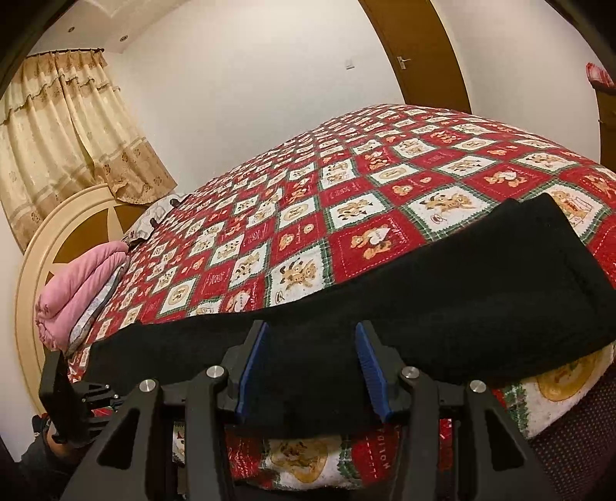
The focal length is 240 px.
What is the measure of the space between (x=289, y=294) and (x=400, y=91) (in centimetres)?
264.3

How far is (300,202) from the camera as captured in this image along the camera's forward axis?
1.538 feet

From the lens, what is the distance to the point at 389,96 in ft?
6.28

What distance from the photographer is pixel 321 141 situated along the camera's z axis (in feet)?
2.93

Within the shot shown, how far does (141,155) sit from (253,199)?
5.323 feet

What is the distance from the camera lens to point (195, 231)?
67.8 centimetres

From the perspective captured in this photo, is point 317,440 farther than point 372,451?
Yes

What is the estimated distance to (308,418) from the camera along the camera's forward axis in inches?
4.69

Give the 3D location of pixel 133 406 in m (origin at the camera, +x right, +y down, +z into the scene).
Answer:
(-0.057, 0.045, 0.049)

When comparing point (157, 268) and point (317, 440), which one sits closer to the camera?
point (317, 440)

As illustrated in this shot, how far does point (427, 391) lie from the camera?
0.198ft

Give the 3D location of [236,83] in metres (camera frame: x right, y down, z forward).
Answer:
(-0.725, -1.785, 1.730)

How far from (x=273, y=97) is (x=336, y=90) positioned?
62.9cm

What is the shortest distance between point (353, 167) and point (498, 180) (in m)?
0.35

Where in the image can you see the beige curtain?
(65, 130)

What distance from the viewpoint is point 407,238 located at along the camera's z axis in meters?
0.22

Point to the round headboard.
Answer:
(46, 246)

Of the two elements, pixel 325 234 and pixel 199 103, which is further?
pixel 199 103

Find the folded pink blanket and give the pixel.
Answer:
[77,285]

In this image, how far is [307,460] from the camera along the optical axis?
5.08 inches
